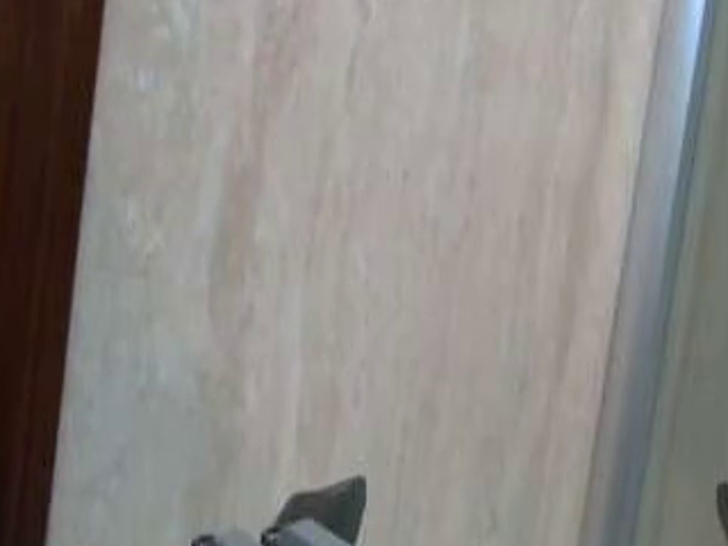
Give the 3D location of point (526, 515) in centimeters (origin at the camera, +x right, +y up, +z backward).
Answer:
(14.2, -15.6, -62.7)

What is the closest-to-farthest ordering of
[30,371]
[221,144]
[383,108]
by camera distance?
[30,371] → [221,144] → [383,108]

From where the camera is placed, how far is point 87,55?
0.342 meters

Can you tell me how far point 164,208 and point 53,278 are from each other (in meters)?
0.061

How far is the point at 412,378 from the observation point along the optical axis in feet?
1.692

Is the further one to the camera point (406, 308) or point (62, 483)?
point (406, 308)

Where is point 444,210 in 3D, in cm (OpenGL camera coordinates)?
(5.8, 3.2, -50.9)

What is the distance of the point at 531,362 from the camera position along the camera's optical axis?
23.48 inches

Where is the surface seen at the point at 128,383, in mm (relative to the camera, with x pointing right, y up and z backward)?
(-112, -40, -396)

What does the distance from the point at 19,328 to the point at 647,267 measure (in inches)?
19.80

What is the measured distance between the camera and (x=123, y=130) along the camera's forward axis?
0.375m

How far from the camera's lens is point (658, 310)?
2.122 ft

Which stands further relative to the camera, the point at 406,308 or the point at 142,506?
the point at 406,308

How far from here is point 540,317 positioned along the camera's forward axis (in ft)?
1.955

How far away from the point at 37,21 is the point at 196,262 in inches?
4.49

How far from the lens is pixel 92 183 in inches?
14.57

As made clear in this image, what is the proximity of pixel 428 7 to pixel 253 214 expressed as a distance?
15.2cm

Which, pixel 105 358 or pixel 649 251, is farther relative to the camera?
pixel 649 251

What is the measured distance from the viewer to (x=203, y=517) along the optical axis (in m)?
0.434

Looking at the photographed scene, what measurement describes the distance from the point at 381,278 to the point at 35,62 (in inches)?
8.60

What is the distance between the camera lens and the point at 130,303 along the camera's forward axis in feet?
1.280

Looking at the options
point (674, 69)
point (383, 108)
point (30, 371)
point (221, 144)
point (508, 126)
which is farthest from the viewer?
point (674, 69)

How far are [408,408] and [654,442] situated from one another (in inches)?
10.82
